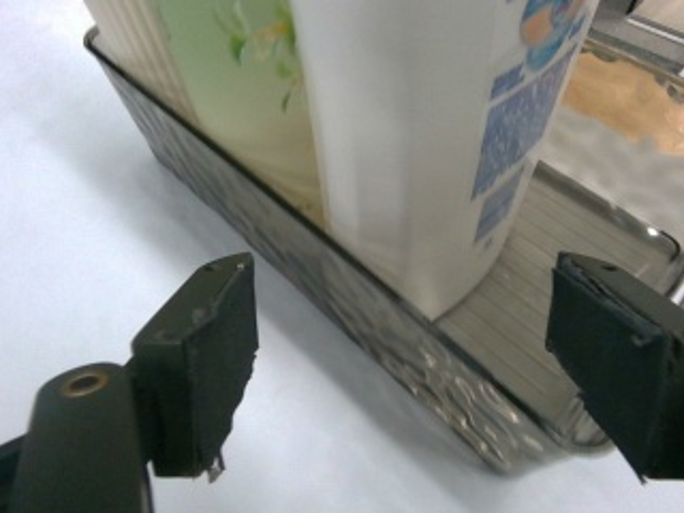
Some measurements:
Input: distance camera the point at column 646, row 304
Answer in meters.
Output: 0.075 meters
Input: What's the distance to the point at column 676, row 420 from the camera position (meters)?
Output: 0.068 meters
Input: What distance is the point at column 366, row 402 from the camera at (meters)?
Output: 0.197 meters
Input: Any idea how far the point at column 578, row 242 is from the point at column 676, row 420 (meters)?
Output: 0.178 meters
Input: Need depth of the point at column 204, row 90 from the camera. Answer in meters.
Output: 0.156 meters
